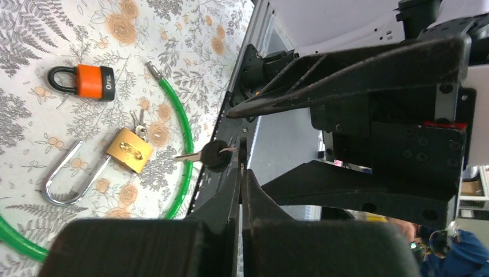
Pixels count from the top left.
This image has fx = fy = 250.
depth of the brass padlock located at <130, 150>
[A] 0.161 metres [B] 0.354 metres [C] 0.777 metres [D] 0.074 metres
B
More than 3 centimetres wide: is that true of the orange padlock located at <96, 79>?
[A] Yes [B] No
A
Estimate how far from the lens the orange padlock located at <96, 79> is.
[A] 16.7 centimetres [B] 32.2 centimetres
B
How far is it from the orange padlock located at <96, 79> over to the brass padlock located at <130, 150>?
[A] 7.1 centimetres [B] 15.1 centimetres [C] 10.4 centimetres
C
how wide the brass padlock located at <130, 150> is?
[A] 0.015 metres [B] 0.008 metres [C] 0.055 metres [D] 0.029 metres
C
